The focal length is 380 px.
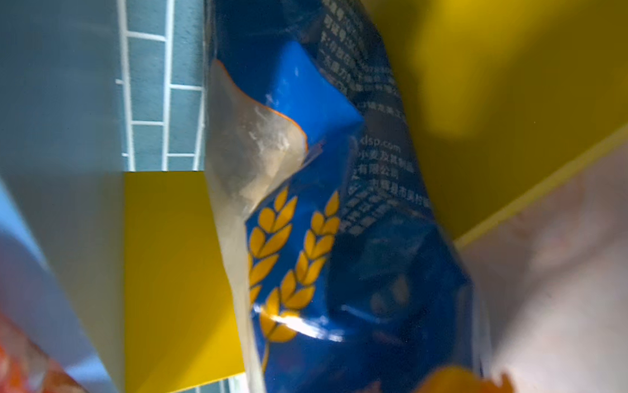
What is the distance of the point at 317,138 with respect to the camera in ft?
0.366

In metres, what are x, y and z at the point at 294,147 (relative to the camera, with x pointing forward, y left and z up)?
(0.113, 0.005, 0.013)

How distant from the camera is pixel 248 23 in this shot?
0.427ft

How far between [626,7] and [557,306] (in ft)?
0.277

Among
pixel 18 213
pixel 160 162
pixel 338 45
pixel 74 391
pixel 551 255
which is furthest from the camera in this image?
pixel 160 162

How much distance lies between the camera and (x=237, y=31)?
12.9 centimetres

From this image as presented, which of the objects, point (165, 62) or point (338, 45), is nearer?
point (338, 45)

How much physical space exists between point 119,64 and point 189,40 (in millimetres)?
78

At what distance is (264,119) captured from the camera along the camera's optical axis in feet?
0.383

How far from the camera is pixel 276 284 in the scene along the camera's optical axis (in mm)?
95

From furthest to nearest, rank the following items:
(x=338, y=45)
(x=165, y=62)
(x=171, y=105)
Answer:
(x=171, y=105) > (x=165, y=62) > (x=338, y=45)

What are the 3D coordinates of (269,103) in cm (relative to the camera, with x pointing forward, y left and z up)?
(11.6, 1.2, 2.6)

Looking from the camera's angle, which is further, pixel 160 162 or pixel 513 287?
pixel 160 162

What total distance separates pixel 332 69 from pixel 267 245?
6.2 centimetres

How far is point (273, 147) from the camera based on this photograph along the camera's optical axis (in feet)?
0.377

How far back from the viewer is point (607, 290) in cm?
9.9

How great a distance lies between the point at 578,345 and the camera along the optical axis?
10.9cm

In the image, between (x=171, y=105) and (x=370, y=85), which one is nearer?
(x=370, y=85)

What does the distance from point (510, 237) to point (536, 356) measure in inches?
1.53

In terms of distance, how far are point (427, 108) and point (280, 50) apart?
65 millimetres

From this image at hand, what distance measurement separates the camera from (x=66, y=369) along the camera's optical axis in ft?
0.528

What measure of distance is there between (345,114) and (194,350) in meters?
0.303

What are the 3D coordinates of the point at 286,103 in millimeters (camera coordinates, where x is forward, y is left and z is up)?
(115, 7, 26)
